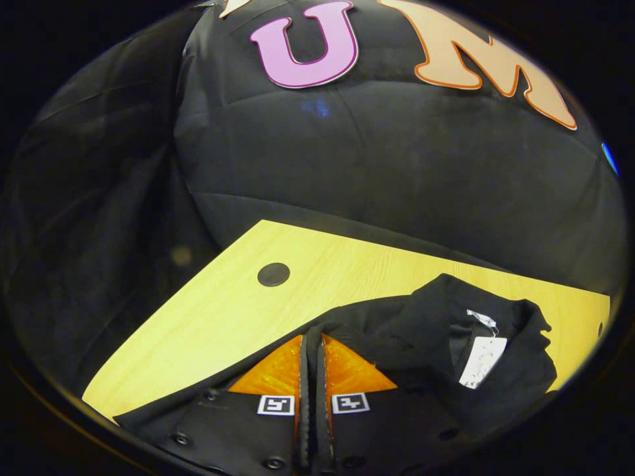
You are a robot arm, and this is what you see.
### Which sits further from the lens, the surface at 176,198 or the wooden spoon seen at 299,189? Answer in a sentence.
I can't see the wooden spoon here.

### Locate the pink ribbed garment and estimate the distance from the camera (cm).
I don't see any pink ribbed garment in this image.

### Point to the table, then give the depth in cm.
231,311, 25.4 cm

